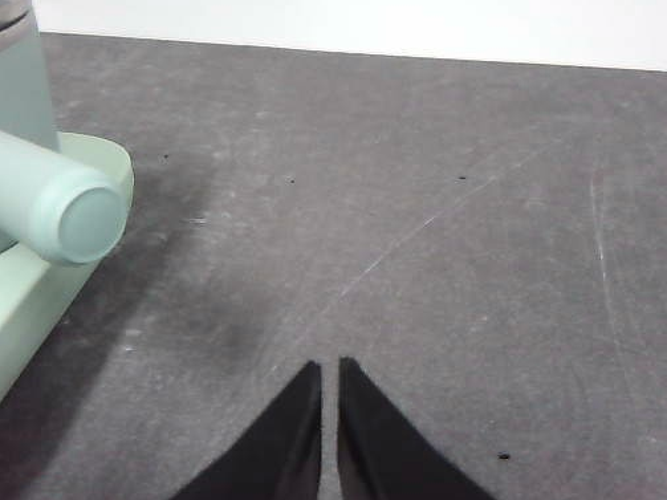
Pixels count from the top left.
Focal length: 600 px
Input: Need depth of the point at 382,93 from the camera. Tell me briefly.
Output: The point at 382,93 has a depth from the camera of 57.4 cm.
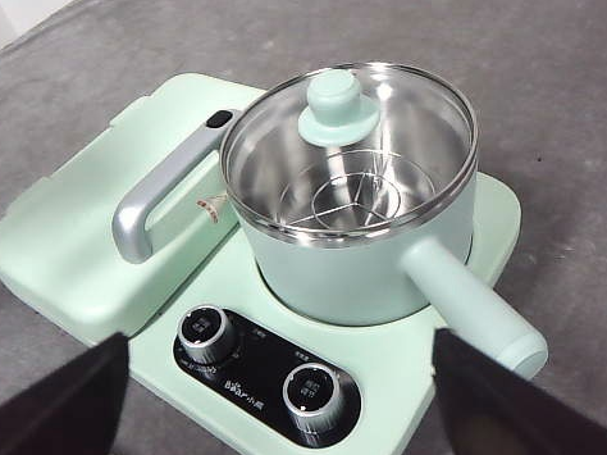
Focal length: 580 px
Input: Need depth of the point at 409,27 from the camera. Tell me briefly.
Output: The point at 409,27 has a depth from the camera of 68.4 cm.
